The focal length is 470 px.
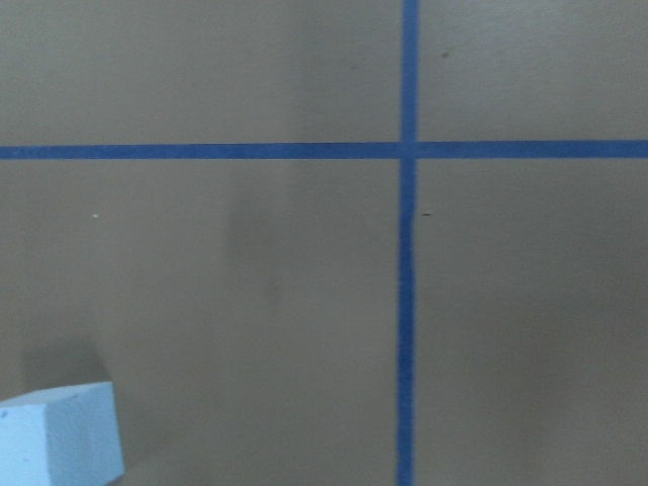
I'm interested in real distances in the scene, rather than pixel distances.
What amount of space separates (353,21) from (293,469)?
27.7 centimetres

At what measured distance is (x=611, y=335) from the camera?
0.811 ft

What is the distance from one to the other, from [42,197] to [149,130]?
0.096 metres

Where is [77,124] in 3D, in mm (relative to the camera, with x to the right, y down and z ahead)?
(-175, -83, 331)

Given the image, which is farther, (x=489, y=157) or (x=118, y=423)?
(x=118, y=423)

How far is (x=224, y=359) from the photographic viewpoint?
0.972 feet

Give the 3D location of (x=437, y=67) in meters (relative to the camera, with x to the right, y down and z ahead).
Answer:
(0.067, -0.103, 0.277)

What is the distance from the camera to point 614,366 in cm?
24.6

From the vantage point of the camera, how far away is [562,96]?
26.0cm

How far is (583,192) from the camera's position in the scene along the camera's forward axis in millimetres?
255

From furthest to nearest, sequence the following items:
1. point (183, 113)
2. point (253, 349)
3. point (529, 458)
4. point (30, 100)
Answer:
point (30, 100)
point (183, 113)
point (253, 349)
point (529, 458)

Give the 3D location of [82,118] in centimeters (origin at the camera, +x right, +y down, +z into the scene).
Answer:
(-17.1, -8.7, 33.0)

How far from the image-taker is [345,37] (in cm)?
29.0

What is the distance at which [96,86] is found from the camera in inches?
12.96

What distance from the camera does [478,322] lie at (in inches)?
10.35

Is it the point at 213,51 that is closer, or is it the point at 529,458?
the point at 529,458

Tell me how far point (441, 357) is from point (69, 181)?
27.8 cm

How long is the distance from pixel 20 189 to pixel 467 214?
1.024 ft

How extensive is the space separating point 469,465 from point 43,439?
235 mm

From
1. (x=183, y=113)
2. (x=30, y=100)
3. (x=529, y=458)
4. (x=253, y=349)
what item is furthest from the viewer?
(x=30, y=100)

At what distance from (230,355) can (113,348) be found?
0.085 meters

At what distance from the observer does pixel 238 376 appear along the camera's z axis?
29.3 cm
